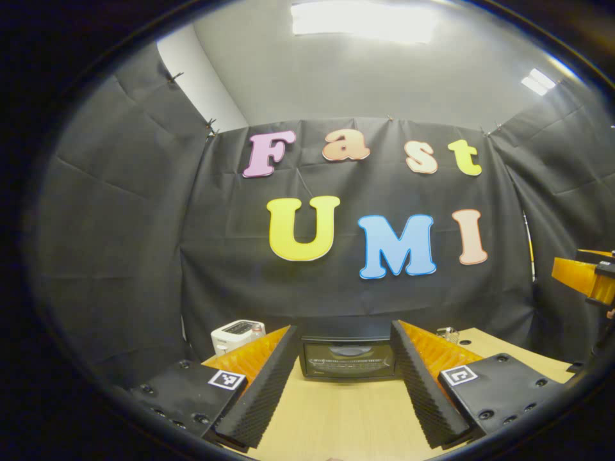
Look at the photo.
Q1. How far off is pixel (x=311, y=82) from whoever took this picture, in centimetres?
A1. Maybe 190.9 cm.

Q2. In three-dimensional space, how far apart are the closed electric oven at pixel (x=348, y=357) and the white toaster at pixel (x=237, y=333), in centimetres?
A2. About 38.9 cm, straight-line.

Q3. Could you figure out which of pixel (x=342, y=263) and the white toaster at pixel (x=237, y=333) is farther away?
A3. Pixel (x=342, y=263) is more distant.

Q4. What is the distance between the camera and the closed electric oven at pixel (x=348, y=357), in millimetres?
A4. 493 mm from the camera.

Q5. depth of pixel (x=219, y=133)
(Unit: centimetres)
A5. About 128.9 cm from the camera.

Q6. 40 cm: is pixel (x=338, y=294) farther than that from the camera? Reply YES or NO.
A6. YES

